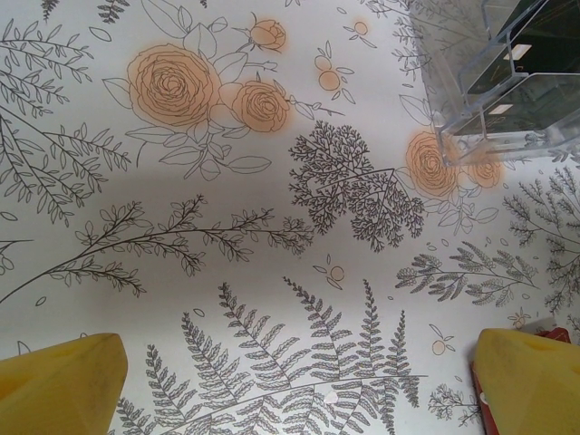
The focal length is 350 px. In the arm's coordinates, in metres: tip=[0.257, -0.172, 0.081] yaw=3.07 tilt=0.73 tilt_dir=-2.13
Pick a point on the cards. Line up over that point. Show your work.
Cards: at (535, 86)
Going straight down, the gripper lands at: (240, 321)
Offset right in the image ≈ 0.138 m
Offset up in the image ≈ 0.113 m
Image right, in the arm's axes = (cos(yaw), sin(yaw)) = (cos(3.07), sin(3.07)) = (-0.997, 0.072)
Image up, in the arm's axes = (-sin(yaw), cos(yaw)) = (-0.072, -0.997)
Move = offset right × image right + offset up × image up = 0.138 × (-0.997, 0.072) + 0.113 × (-0.072, -0.997) = (-0.146, -0.103) m
Goal = tip + move = (0.257, -0.172) + (-0.146, -0.103) = (0.111, -0.275) m
Length of the move = √((-0.146)² + (-0.103)²) = 0.179 m
Already lined up (within 0.02 m)? 0.179 ≥ 0.02, so no
